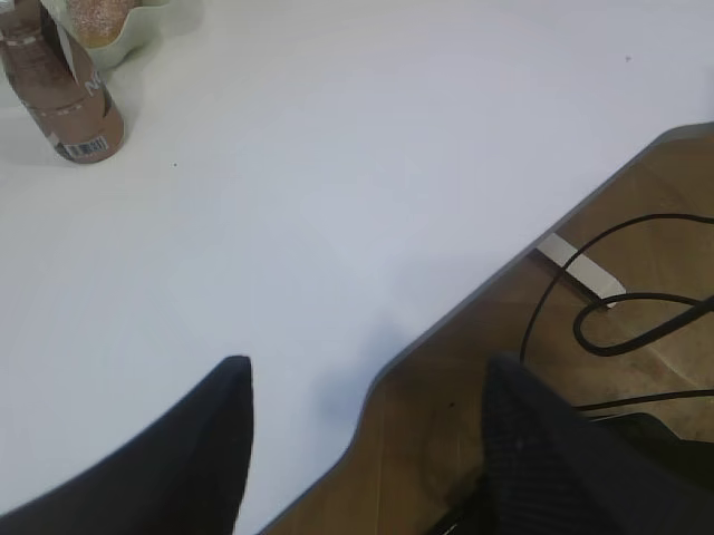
**What's the z-distance of the spot at (600,467) from the camera? No need to be exact.**
8 centimetres

**Is the spot at (490,51) in excess of 20 centimetres from the lens?**
yes

**what is distance of the spot at (214,185) to the camera
No need to be exact.**
43 centimetres

